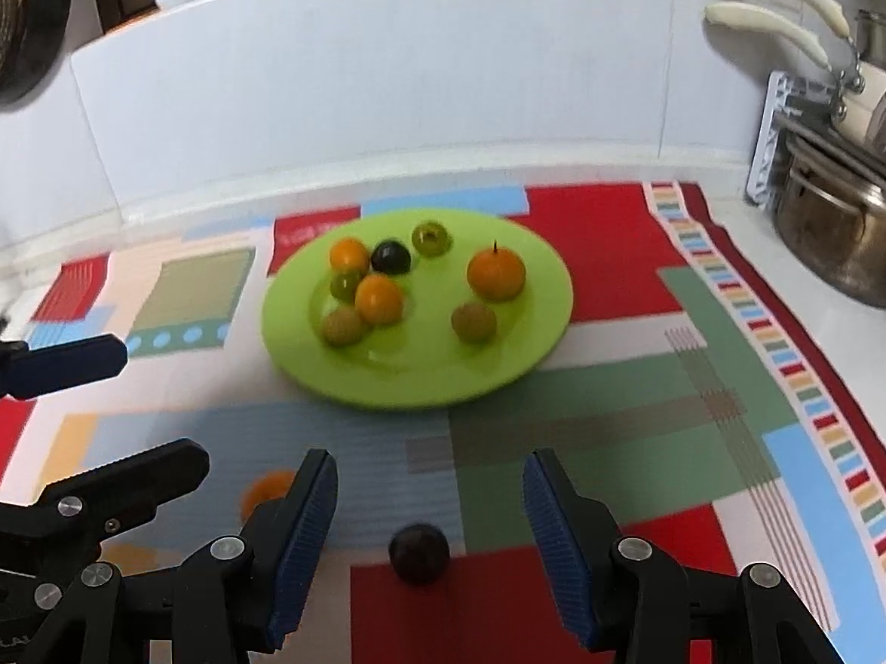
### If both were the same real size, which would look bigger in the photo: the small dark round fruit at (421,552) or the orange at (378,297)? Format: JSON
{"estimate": "the small dark round fruit"}

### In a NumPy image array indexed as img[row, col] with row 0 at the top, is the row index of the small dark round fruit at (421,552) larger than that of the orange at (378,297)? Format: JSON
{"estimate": "yes"}

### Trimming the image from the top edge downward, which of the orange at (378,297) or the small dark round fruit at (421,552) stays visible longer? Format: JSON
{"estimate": "the small dark round fruit"}

